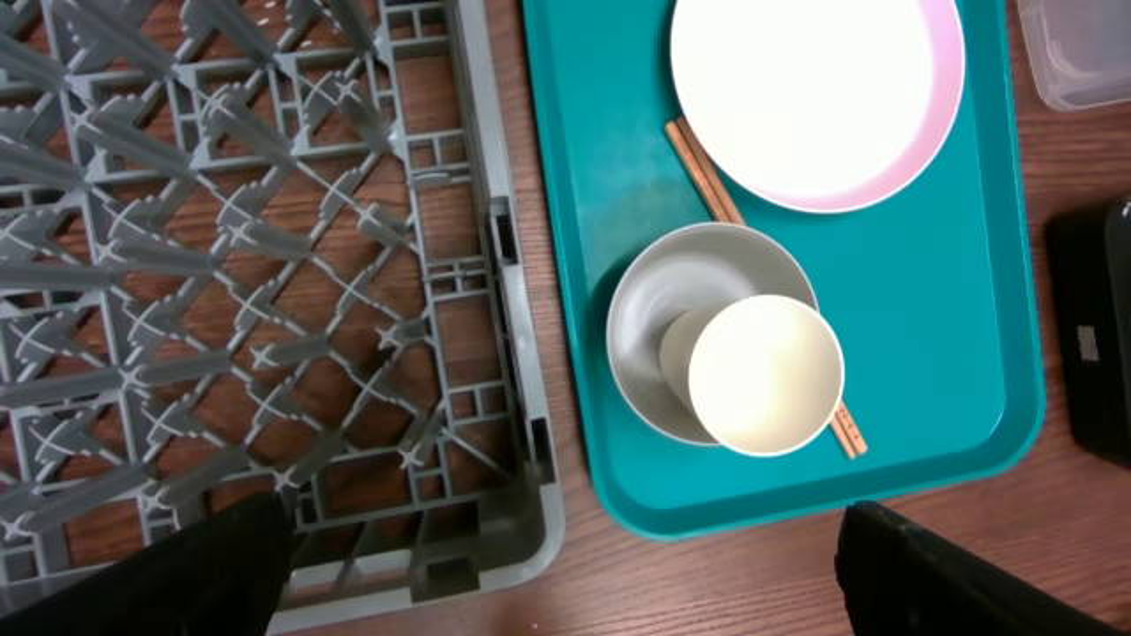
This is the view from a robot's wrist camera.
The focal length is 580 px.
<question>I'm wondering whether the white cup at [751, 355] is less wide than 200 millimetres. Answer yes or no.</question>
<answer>Yes</answer>
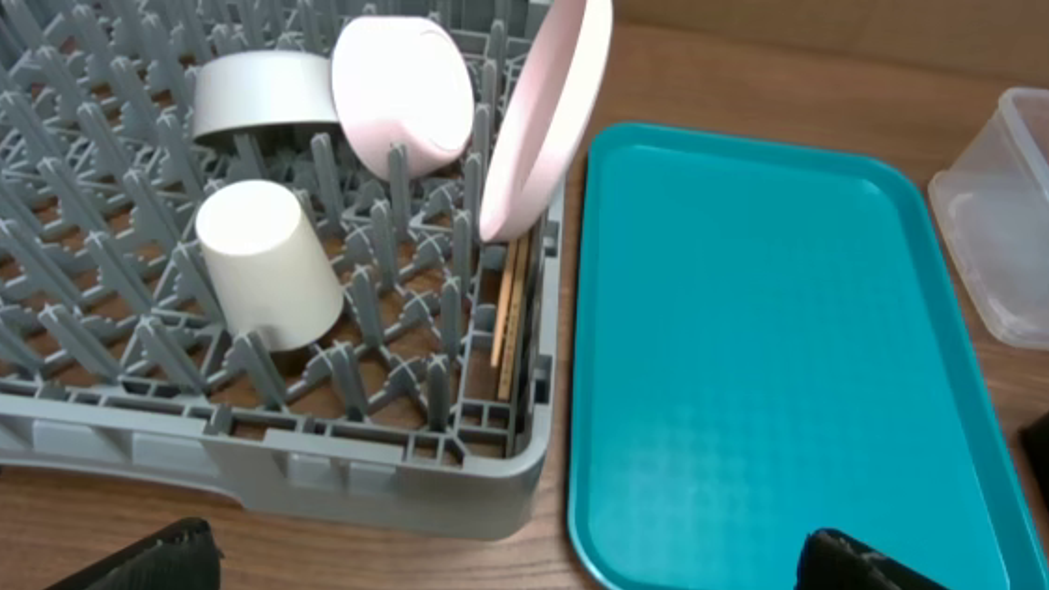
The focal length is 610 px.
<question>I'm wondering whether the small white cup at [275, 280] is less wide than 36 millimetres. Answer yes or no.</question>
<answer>No</answer>
